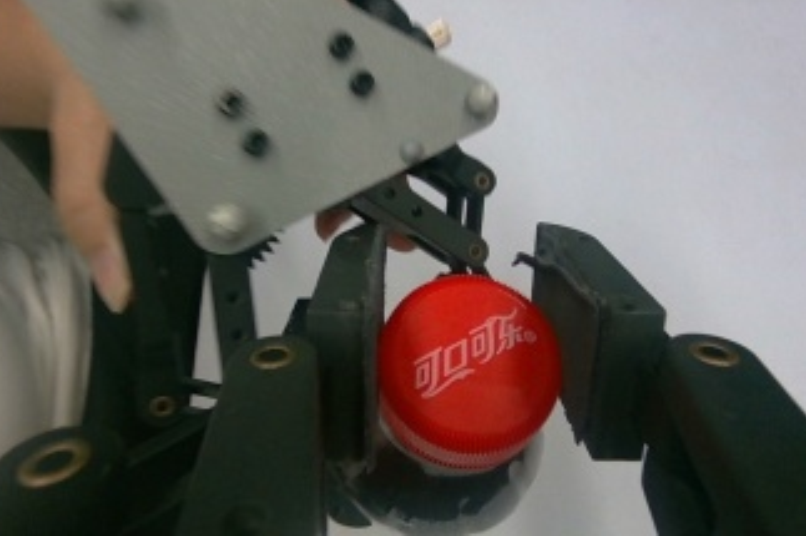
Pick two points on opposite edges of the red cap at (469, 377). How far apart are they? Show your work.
Actual span ≈ 3.2 cm
Edge pixels: (469, 272), (469, 472)
Span in the image = 472 − 272 = 200 px
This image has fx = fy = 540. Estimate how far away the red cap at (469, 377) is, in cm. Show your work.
Depth = focal length × actual span ÷ span in the image = 540 × 3.2 ÷ 200 = 8.6 cm
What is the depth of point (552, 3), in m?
0.439
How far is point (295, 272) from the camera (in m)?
0.335
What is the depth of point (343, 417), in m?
0.077
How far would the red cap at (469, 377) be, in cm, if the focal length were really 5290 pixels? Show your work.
Depth = focal length × actual span ÷ span in the image = 5290 × 3.2 ÷ 200 = 84.6 cm
